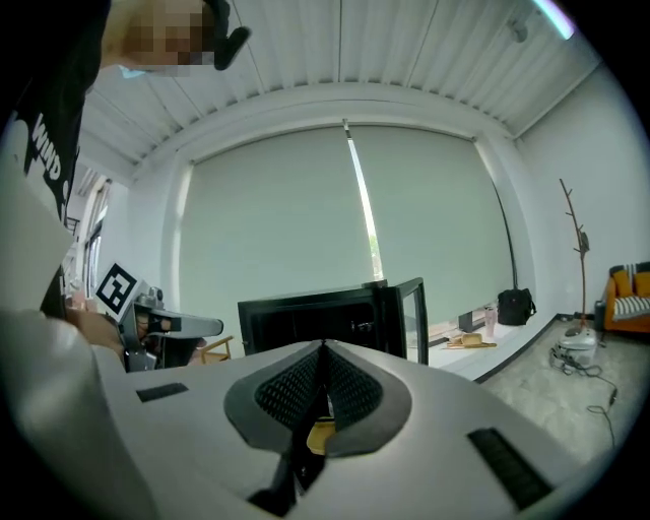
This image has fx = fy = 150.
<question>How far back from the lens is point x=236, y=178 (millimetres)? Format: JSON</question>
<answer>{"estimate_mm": 1248}</answer>
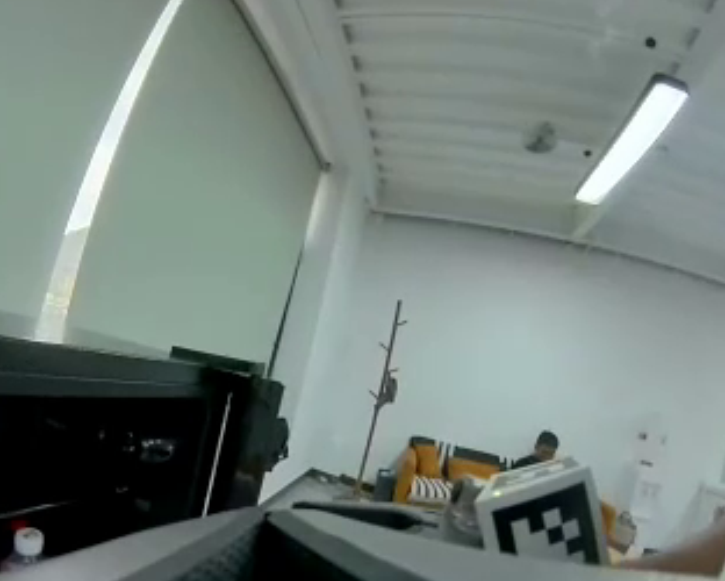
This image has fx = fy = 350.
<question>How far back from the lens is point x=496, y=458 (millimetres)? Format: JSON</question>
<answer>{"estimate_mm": 3079}</answer>
